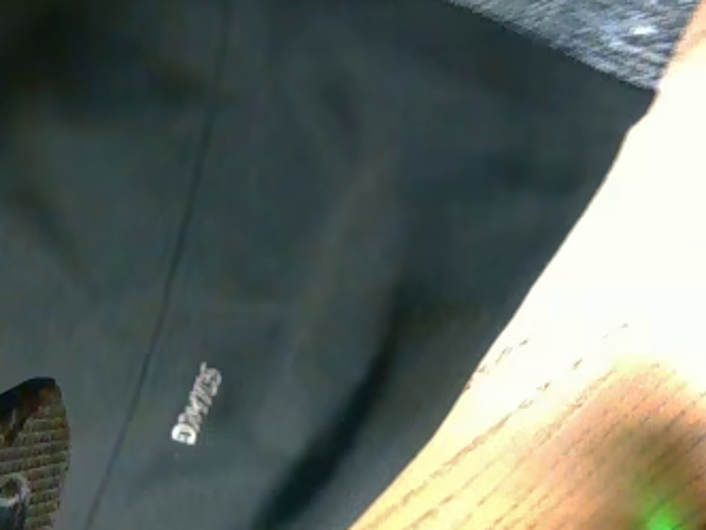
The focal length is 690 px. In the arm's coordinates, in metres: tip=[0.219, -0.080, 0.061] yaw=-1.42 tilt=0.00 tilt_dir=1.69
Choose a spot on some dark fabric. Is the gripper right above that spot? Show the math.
Dark fabric: pixel (141, 147)
Where the gripper would land: (409, 202)
Offset right in the picture ≈ -0.062 m
Offset up in the picture ≈ 0.012 m
Picture right, in the arm's axes = (cos(yaw), sin(yaw)) = (cos(-1.42), sin(-1.42)) = (0.150, -0.989)
Picture up, in the arm's axes = (-sin(yaw), cos(yaw)) = (0.989, 0.150)
Move = offset right * picture right + offset up * picture up = -0.062 * (0.150, -0.989) + 0.012 * (0.989, 0.150) = (0.003, 0.063) m
New position = tip + move = (0.219, -0.080) + (0.003, 0.063) = (0.222, -0.017) m
Length of the move = sqrt(0.003^2 + 0.063^2) = 0.063 m
Lined up (within 0.02 m)? 0.063 >= 0.02, so no
